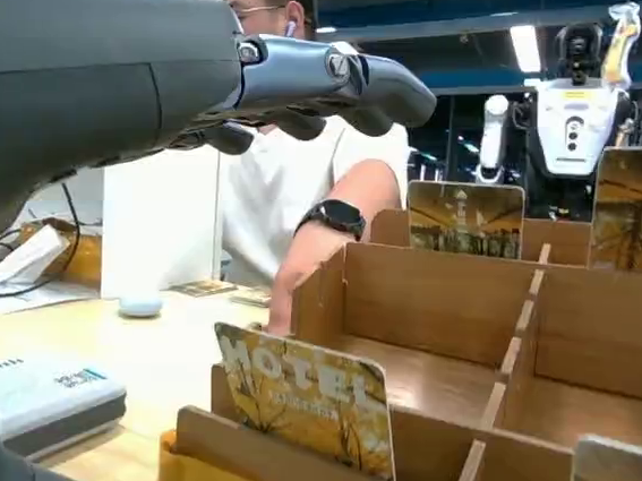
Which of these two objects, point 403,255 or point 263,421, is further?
point 403,255

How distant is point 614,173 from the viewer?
0.181 metres

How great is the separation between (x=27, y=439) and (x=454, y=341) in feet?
0.692

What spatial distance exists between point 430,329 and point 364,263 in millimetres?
46

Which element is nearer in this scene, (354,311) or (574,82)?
(354,311)

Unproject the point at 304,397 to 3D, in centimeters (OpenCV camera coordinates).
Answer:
(-0.5, 4.2, 13.1)

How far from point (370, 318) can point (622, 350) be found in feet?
0.363

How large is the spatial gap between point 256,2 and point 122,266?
0.491 meters

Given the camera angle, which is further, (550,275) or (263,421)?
(550,275)

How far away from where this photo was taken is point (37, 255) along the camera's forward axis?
618 millimetres

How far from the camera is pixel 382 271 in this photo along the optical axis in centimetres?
24.9

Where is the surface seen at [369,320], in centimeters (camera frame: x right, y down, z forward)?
(2.5, 4.2, 25.6)

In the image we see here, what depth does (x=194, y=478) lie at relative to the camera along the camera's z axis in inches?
6.14

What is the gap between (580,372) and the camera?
8.43 inches

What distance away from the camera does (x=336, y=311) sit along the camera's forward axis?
25.6 cm

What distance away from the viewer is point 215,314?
55.3 cm

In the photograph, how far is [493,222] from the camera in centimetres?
22.6

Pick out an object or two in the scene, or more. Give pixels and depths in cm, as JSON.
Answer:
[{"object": "card", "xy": [305, 395], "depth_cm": 13.0}]
